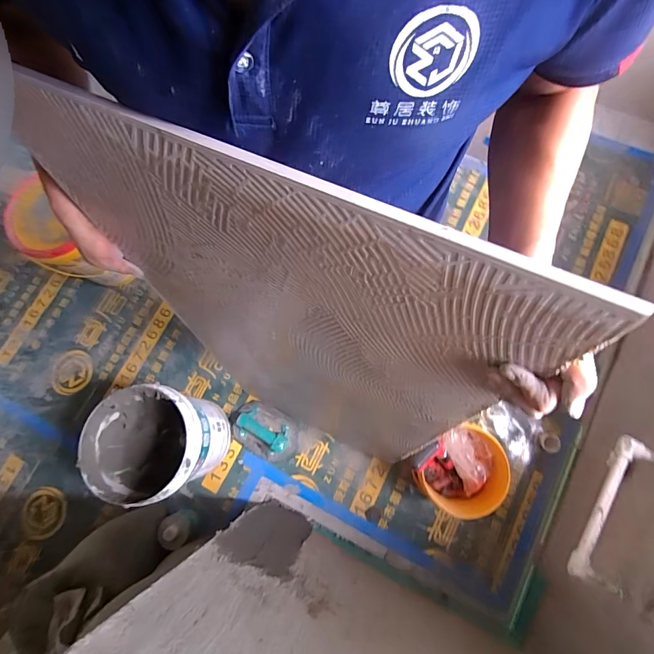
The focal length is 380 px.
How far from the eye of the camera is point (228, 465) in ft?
4.457

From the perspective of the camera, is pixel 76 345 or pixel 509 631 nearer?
pixel 509 631

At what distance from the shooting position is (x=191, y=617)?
60.6 centimetres

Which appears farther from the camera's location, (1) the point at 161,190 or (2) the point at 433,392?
(2) the point at 433,392

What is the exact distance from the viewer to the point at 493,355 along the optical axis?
13.08 inches

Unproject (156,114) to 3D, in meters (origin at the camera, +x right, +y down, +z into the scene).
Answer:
(-0.117, -0.147, 0.269)

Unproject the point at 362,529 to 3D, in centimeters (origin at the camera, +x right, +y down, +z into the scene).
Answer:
(12.1, 67.1, 128.2)

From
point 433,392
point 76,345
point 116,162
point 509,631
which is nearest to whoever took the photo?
point 116,162

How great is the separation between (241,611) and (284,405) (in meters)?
0.714

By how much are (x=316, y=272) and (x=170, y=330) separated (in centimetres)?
130.0

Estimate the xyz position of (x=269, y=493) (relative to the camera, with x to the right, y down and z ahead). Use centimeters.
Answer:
(-19.3, 56.6, 132.8)

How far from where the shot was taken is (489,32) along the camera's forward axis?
19.7 centimetres

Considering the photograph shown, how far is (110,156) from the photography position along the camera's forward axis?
0.353 metres

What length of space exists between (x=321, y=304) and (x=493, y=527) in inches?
47.41

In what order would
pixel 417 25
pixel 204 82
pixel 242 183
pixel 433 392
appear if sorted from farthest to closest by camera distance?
pixel 433 392 → pixel 242 183 → pixel 204 82 → pixel 417 25

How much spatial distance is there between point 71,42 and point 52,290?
1.704 meters

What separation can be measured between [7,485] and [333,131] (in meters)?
1.791

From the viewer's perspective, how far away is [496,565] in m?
1.215

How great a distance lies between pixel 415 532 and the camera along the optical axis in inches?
50.03

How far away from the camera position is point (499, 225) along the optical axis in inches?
14.30

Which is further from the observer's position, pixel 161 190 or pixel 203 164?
pixel 161 190

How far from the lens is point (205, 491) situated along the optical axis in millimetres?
1355

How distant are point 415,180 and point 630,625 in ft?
3.545
